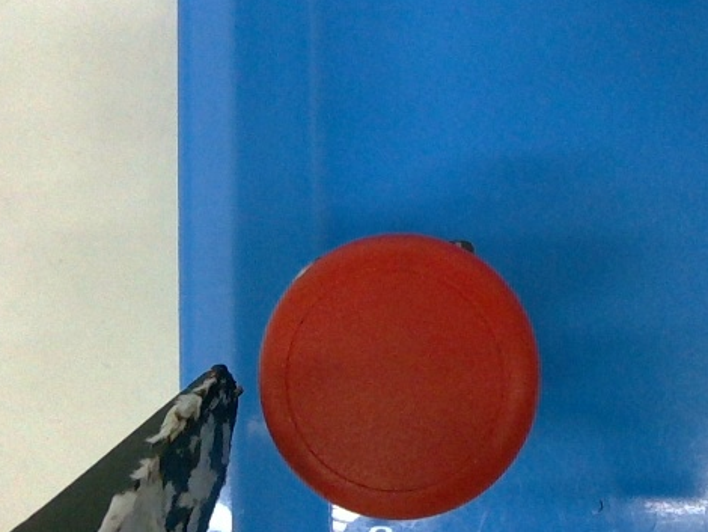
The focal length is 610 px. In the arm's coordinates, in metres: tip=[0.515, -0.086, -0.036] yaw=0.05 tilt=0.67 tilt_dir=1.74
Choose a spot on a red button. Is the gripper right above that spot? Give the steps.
Red button: pixel (399, 376)
Spot straight below the gripper: (489, 380)
Error right in the image: about -0.012 m
Error up in the image: about 0.003 m
Image right, in the arm's axes = (cos(yaw), sin(yaw)) = (cos(0.05), sin(0.05)) = (0.999, 0.050)
Image up, in the arm's axes = (-sin(yaw), cos(yaw)) = (-0.050, 0.999)
Move = error right * image right + error up * image up = -0.012 * (0.999, 0.050) + 0.003 * (-0.050, 0.999) = (-0.012, 0.002) m
New position = tip + move = (0.515, -0.086) + (-0.012, 0.002) = (0.503, -0.084) m
Distance to move = sqrt((-0.012)^2 + 0.002^2) = 0.012 m
Lined up (within 0.02 m)? 0.012 < 0.02, so yes
